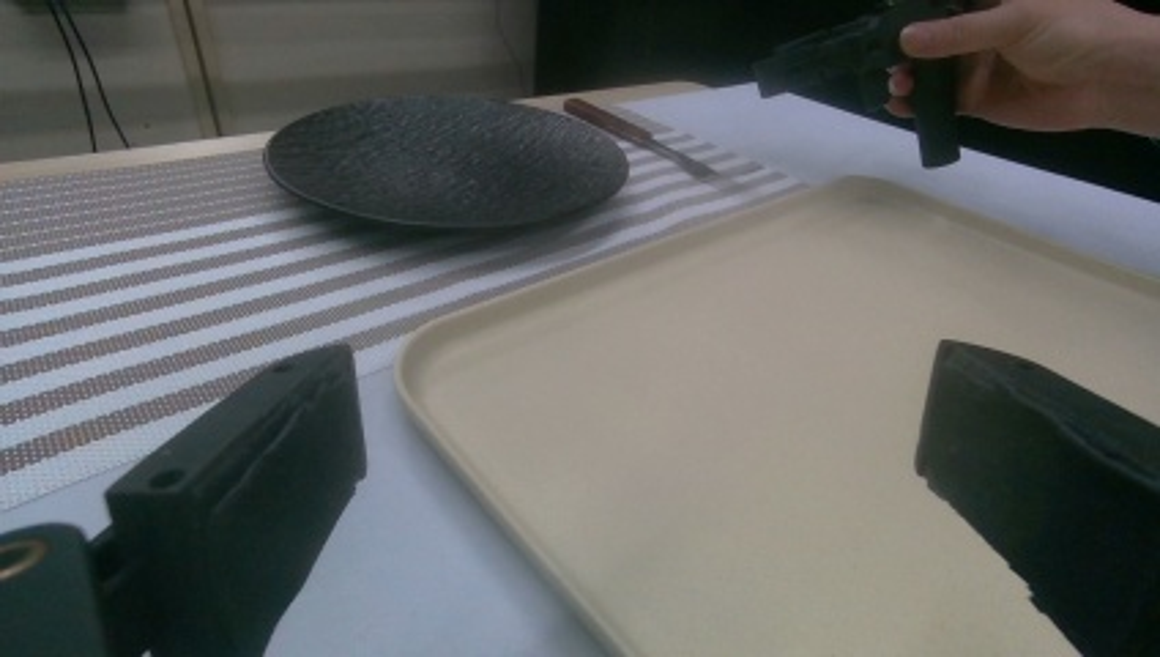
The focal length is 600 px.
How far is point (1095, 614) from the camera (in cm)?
6.5
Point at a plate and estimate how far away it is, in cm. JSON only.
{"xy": [417, 160], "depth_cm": 37.7}
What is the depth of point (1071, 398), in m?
0.071
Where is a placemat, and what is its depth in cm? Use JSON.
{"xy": [187, 277], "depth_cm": 26.0}
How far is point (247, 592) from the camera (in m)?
0.063
